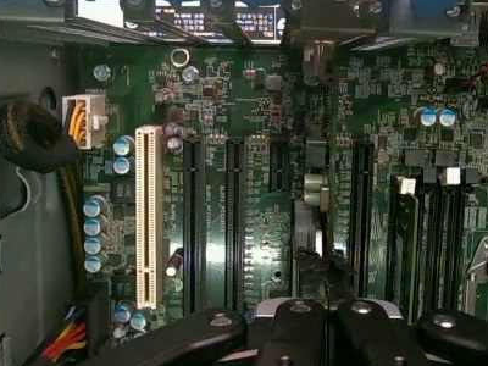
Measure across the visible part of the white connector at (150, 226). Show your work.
Actual size ~ 8.6 cm
Opposite edges: (150, 126), (150, 308)
Size in pixels = 308 - 126 = 182 px
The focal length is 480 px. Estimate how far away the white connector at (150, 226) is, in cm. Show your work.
Depth = focal length * actual size / size in pixels = 480 * 8.6 / 182 = 22.7 cm
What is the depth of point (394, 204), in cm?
23.6
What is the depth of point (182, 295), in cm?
23.7
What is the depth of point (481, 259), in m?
0.245
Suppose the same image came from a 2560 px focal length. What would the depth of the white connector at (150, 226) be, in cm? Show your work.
Depth = focal length * actual size / size in pixels = 2560 * 8.6 / 182 = 121.0 cm
